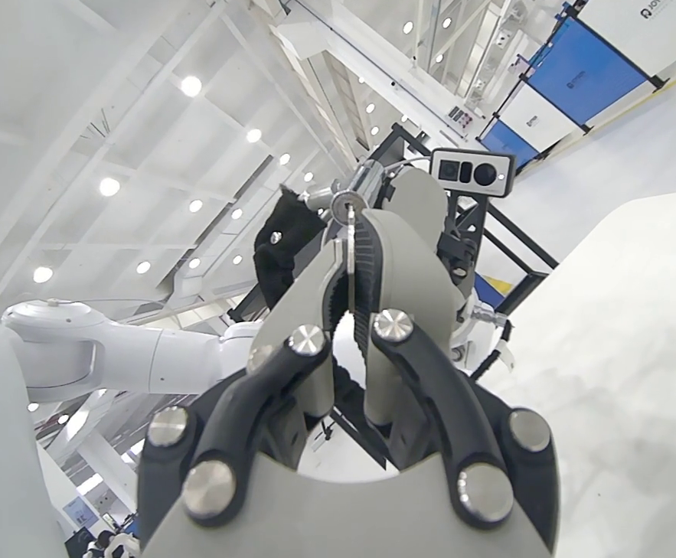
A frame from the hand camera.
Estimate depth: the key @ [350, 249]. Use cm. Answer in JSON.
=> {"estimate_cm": 12.0}
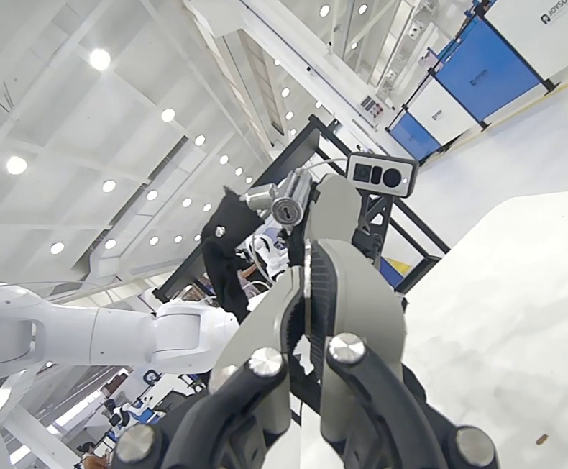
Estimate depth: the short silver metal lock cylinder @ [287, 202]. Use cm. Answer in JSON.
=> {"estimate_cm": 20.3}
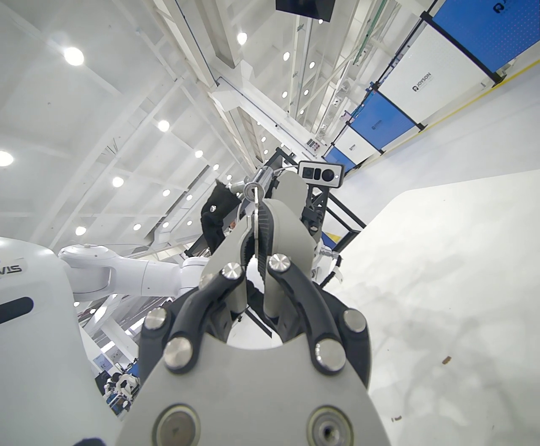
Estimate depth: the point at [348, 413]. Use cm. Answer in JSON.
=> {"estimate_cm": 4.4}
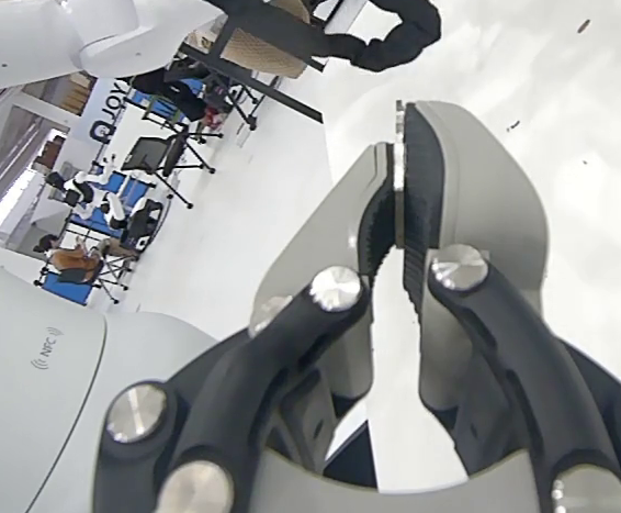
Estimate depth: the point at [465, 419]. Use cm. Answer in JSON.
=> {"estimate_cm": 9.2}
